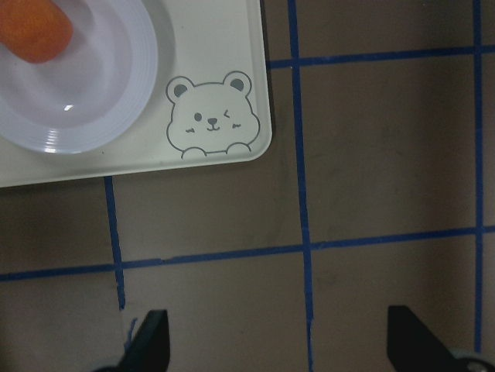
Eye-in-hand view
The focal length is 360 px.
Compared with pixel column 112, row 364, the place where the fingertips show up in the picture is higher.
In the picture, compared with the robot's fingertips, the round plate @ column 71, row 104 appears higher.
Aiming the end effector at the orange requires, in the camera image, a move up.
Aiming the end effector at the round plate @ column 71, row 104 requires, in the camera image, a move up.
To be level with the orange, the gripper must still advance 8.7 inches.
